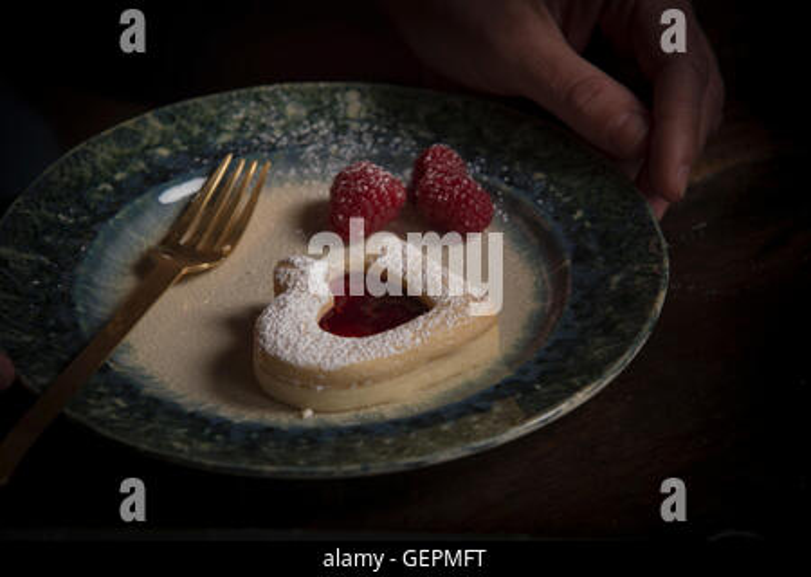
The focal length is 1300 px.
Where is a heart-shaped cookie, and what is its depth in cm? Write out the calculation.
Location: (373, 356)
Opposite edges: (255, 347), (496, 321)
Span in pixels = √((496 − 255)² + (347 − 321)²) = 242 px
Real span ≈ 6.5 cm
Distance = focal length × real span / span in pixels = 1300 × 6.5 / 242 = 34.9 cm
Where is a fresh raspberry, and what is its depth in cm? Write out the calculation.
Location: (364, 197)
Opposite edges: (330, 213), (400, 183)
Span in pixels = √((400 − 330)² + (213 − 183)²) = 76 px
Real span ≈ 2.3 cm
Distance = focal length × real span / span in pixels = 1300 × 2.3 / 76 = 39.3 cm
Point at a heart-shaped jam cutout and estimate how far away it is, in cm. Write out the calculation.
Location: (368, 312)
Opposite edges: (321, 318), (428, 307)
Span in pixels = √((428 − 321)² + (318 − 307)²) = 108 px
Real span ≈ 3.0 cm
Distance = focal length × real span / span in pixels = 1300 × 3.0 / 108 = 36.1 cm
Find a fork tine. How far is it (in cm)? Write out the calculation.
Location: (197, 202)
Opposite edges: (170, 242), (231, 154)
Span in pixels = √((231 − 170)² + (242 − 154)²) = 107 px
Real span ≈ 3.3 cm
Distance = focal length × real span / span in pixels = 1300 × 3.3 / 107 = 40.1 cm
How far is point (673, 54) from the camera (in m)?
0.439
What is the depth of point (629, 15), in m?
0.481
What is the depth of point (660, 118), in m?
0.419
